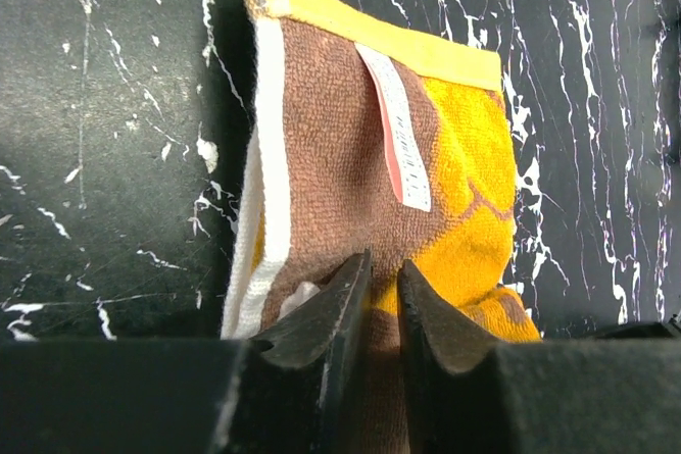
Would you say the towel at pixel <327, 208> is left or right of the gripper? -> Left.
